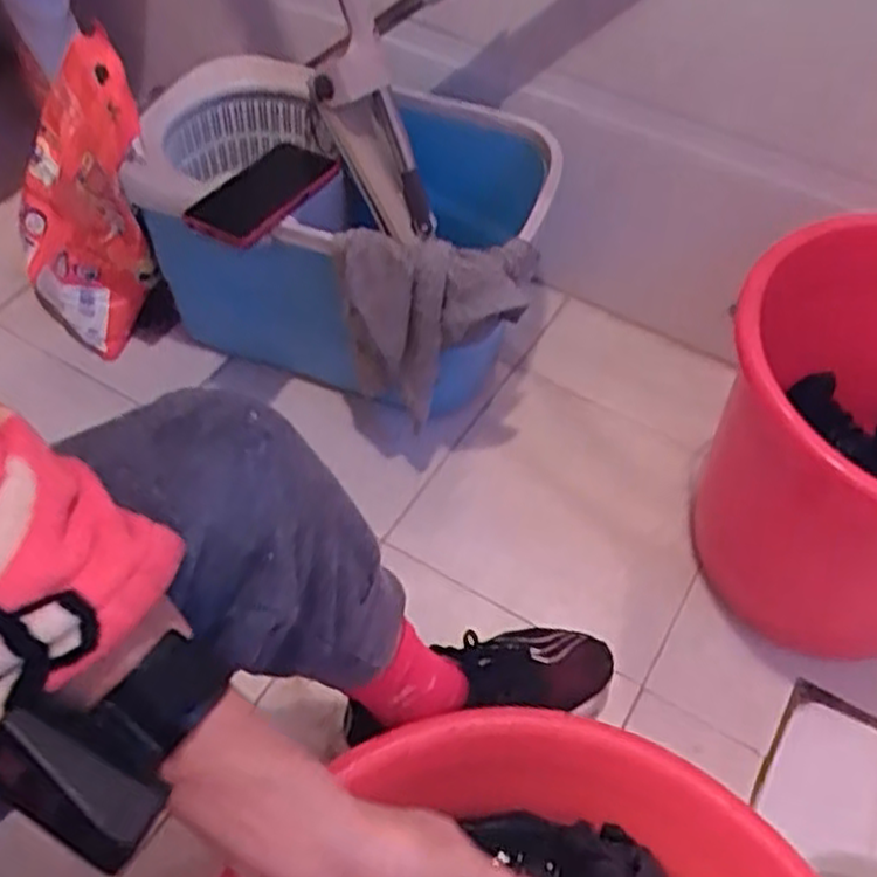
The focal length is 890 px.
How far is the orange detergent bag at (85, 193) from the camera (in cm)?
105.0
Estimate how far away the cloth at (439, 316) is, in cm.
87.0
